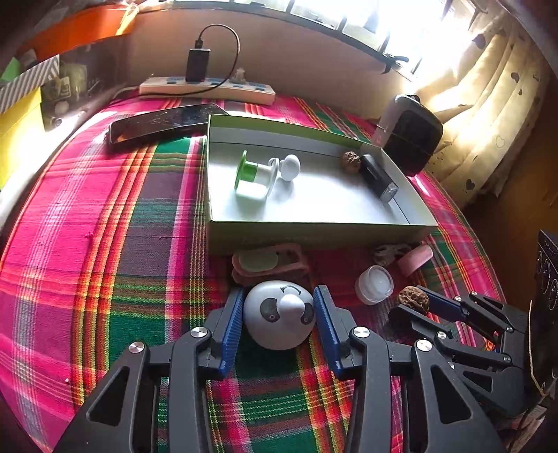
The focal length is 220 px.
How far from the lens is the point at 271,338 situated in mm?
104

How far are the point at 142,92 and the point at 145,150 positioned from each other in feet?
0.673

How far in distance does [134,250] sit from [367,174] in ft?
0.845

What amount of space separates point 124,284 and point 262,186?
13.9cm

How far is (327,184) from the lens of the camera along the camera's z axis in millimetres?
225

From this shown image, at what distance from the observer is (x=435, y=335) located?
0.106 metres

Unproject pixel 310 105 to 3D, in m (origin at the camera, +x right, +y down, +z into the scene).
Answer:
(0.074, -0.304, 0.429)

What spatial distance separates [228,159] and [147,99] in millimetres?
247

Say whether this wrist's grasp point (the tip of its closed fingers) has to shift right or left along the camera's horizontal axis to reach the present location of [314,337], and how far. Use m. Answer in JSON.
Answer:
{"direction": "right", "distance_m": 0.023}

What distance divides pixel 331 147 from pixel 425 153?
184 millimetres

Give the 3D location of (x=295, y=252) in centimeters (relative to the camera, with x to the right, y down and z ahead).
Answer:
(1.1, 1.0, 13.4)

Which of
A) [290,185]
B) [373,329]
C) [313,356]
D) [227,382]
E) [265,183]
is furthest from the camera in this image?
[290,185]

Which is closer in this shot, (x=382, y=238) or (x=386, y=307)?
(x=386, y=307)

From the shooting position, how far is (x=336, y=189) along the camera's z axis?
225 millimetres

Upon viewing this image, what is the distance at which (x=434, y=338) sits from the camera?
10.4 cm

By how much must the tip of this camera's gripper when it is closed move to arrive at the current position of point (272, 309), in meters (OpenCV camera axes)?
(-0.003, 0.002, -0.026)

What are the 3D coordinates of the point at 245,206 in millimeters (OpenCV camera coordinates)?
(-27, -24, 170)

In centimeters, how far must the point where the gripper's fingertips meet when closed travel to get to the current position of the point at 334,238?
5.7

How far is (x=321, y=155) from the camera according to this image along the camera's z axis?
258mm

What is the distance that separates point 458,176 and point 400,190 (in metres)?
0.709

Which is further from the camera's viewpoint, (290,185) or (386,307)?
(290,185)

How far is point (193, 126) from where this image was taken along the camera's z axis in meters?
0.213

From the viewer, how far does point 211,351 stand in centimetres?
7.1

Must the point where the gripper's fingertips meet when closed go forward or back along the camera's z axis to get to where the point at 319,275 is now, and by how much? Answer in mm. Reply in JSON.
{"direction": "forward", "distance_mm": 22}

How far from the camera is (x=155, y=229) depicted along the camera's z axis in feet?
0.443

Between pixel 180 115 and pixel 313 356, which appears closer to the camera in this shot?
pixel 313 356

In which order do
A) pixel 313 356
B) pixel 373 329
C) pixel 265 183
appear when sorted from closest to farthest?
pixel 313 356 < pixel 373 329 < pixel 265 183
